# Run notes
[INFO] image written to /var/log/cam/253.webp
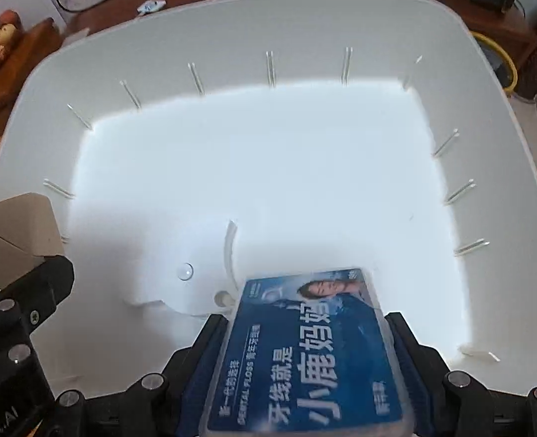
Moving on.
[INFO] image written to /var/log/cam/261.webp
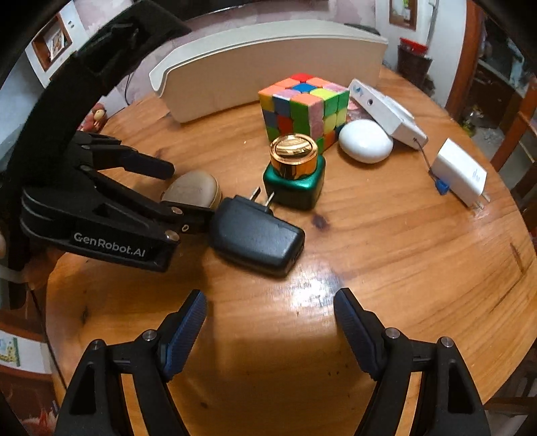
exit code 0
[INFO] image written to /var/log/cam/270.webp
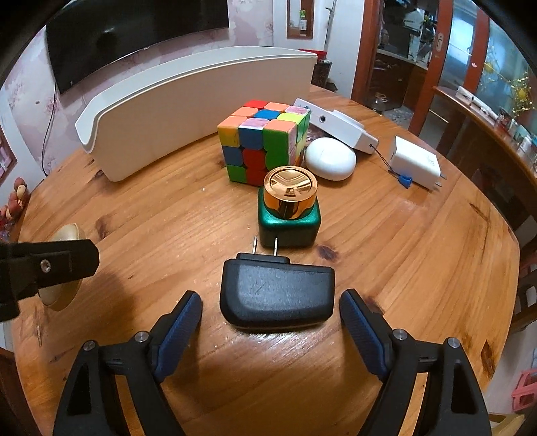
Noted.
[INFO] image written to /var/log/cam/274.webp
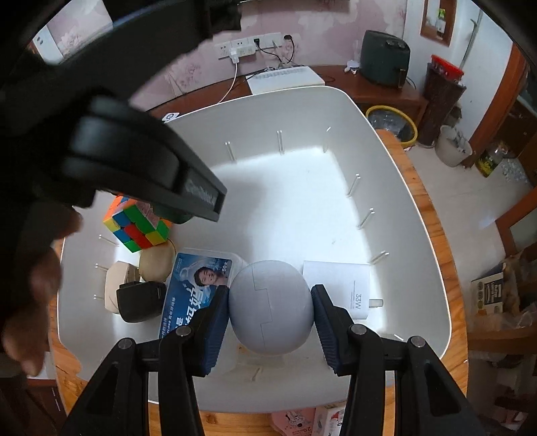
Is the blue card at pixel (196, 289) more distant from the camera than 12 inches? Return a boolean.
false
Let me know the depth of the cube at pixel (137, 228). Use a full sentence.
From the lens, the cube at pixel (137, 228) is about 6.4 inches away.
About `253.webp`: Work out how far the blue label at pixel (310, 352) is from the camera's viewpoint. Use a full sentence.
Looking through the camera, the blue label at pixel (310, 352) is about 3.3 inches away.
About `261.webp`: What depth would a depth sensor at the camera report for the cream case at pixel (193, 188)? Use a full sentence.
From where the picture was taken, the cream case at pixel (193, 188) is about 5.5 inches away.
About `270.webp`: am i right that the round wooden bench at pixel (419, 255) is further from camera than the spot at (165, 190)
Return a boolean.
false
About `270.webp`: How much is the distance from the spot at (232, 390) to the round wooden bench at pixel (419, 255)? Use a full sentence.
The round wooden bench at pixel (419, 255) lies at a distance from the spot at (232, 390) of about 5.8 inches.
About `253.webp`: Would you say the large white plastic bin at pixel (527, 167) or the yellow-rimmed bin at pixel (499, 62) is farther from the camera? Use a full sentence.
Between the yellow-rimmed bin at pixel (499, 62) and the large white plastic bin at pixel (527, 167), the one that lies farther from the camera is the yellow-rimmed bin.
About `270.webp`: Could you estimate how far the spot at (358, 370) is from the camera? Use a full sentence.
The image puts the spot at (358, 370) at a depth of 3.4 inches.
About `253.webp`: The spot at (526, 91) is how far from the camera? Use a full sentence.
The range from the camera to the spot at (526, 91) is 33.4 inches.
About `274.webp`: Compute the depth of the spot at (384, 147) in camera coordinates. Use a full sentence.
The distance from the camera to the spot at (384, 147) is 4.5 inches.
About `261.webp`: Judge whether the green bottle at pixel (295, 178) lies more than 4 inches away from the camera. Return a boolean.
true
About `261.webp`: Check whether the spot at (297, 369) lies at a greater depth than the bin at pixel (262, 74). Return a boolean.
false
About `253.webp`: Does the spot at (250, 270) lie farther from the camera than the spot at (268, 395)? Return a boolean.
true
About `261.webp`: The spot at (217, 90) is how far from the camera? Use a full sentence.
The depth of the spot at (217, 90) is 7.4 inches.
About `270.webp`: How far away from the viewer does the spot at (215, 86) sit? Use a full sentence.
Relative to the camera, the spot at (215, 86) sits at a depth of 6.4 inches.
